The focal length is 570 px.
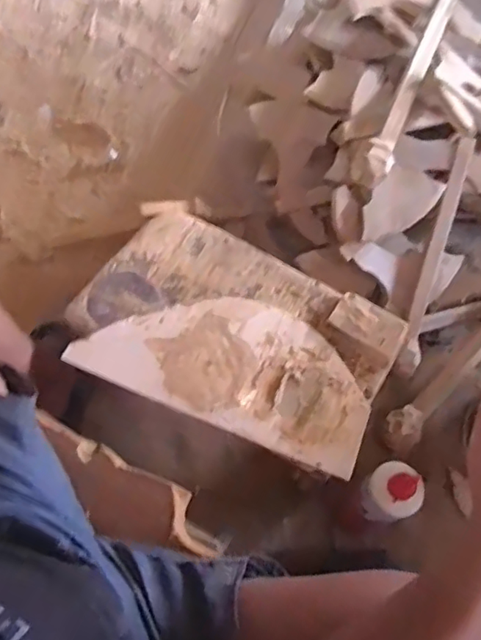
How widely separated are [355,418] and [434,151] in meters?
0.461

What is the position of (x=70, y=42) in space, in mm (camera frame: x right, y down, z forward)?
(-408, -664, 1384)

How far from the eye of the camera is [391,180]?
0.885 metres

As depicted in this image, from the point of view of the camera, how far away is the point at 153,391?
2.316 feet

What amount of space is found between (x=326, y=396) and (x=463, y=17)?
26.14 inches

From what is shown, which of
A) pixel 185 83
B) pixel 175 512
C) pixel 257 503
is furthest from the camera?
pixel 185 83

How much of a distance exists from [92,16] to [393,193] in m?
0.975

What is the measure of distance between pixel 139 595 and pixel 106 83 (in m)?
1.152

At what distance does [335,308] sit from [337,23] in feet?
1.630

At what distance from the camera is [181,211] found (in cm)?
84.9

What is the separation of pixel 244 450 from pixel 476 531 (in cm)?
57.1

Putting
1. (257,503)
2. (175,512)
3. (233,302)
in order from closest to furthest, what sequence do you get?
(175,512)
(233,302)
(257,503)

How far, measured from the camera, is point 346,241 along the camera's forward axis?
886mm

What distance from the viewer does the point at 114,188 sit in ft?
3.819

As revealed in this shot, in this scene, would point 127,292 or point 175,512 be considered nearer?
point 175,512

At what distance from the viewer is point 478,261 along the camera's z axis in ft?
3.383

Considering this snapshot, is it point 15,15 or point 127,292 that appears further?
point 15,15

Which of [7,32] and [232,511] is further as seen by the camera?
[7,32]

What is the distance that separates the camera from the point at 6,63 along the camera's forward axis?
4.424 feet

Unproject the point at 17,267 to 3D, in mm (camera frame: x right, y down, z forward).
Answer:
(-396, -92, 1021)

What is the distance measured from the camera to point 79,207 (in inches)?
45.55

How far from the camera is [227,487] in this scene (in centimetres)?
87.5

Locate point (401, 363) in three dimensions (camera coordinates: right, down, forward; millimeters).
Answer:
(251, 69, 899)
